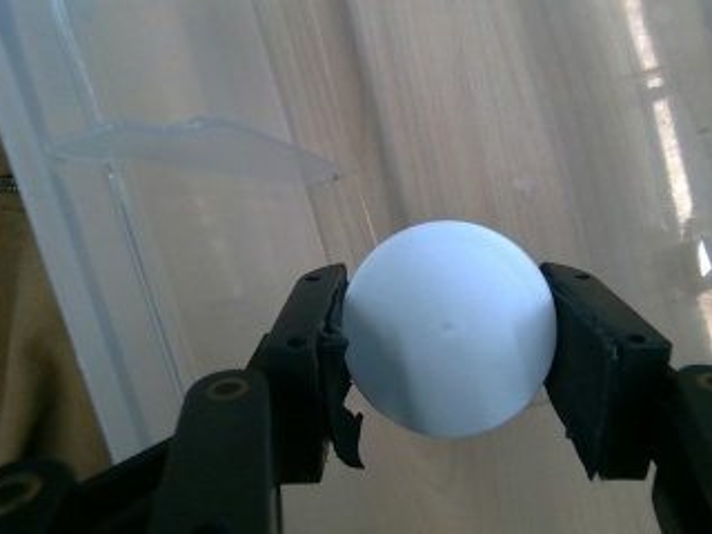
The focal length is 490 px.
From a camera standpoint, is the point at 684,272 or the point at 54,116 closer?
the point at 684,272

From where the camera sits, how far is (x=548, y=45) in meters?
0.142

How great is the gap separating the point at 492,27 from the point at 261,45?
74 mm

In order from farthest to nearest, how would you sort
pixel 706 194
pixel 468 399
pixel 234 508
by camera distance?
pixel 706 194
pixel 468 399
pixel 234 508

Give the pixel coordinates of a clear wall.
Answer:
[76, 223]

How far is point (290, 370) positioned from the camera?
0.074 metres

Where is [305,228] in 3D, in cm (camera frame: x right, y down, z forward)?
(-1.6, -1.3, 16.4)

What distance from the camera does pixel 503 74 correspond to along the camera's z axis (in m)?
0.146

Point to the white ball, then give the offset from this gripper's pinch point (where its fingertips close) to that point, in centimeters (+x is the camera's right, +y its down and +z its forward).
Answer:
[443, 323], offset (-0.4, 0.4, -2.5)

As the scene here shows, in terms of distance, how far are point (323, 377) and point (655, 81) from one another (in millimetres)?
134

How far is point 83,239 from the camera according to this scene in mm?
182

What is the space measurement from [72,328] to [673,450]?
19.1 cm

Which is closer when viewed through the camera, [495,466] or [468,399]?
[468,399]

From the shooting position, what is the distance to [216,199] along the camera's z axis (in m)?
0.170

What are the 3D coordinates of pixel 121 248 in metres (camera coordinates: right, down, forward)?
(-0.082, -0.007, 0.179)

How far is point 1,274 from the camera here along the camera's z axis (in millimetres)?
219

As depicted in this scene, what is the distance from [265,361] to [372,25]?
121 millimetres

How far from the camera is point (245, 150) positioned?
166 mm

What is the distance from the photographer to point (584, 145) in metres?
0.143
